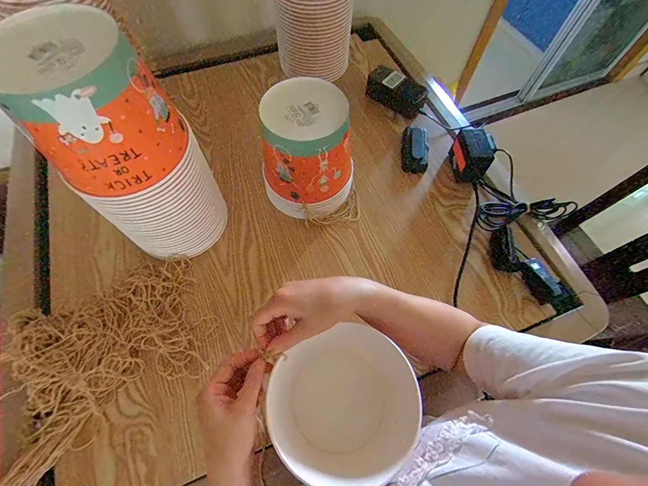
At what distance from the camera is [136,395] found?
0.450 m

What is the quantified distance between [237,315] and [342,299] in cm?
23.6

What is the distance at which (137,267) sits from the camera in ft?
1.716

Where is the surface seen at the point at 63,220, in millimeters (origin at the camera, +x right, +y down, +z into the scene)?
(-472, -40, 570)

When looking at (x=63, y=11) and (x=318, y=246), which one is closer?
(x=63, y=11)

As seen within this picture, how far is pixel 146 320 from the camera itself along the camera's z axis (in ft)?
1.579

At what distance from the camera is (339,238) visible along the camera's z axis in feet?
1.867

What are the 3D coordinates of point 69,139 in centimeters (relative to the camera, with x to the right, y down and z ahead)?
(-24.5, -10.0, 30.3)

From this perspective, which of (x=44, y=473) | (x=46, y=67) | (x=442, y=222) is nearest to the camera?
(x=46, y=67)

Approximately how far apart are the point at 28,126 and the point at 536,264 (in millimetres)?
679

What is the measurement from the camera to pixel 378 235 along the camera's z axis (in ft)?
1.883

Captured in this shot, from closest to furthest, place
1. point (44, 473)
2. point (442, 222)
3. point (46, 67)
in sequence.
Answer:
point (46, 67) < point (44, 473) < point (442, 222)

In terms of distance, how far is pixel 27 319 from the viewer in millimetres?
476

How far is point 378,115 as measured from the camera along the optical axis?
710mm

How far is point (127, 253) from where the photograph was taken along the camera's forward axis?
21.71 inches

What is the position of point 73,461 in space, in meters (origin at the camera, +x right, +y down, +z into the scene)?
(-0.333, 0.289, 0.418)

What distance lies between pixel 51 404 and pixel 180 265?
0.244 m

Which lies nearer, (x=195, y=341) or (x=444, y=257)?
(x=195, y=341)

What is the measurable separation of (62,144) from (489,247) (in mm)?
611

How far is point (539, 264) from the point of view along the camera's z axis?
522mm

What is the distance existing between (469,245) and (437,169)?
174 millimetres

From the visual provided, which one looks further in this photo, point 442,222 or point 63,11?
point 442,222
